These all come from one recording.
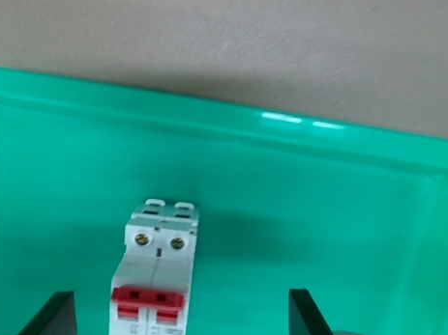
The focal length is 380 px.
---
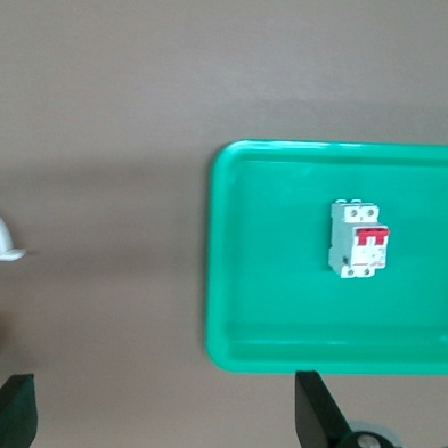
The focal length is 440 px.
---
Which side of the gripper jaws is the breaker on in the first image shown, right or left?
left
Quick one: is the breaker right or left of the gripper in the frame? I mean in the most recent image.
right
